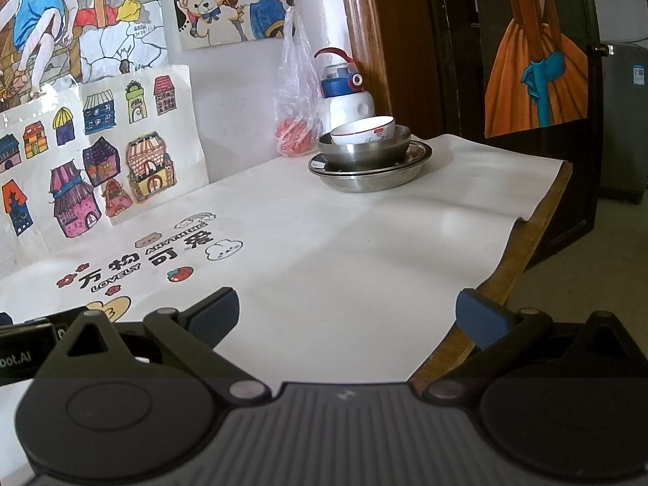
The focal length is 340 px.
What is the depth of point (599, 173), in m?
1.204
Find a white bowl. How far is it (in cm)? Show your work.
Position in the image: (349, 137)
Edge pixels: (330, 136), (395, 125)
Size in the image = sqrt((395 - 330)^2 + (136 - 125)^2) = 66 px
Physical size ≈ 8.5 cm
Depth = focal length * physical size / size in the image = 340 * 8.5 / 66 = 43.8 cm
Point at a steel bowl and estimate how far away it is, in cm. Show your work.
Position in the image: (378, 154)
Edge pixels: (322, 154), (409, 144)
Size in the image = sqrt((409 - 322)^2 + (154 - 144)^2) = 88 px
Physical size ≈ 11.1 cm
Depth = focal length * physical size / size in the image = 340 * 11.1 / 88 = 42.9 cm
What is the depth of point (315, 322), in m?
0.216
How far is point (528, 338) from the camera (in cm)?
6.6
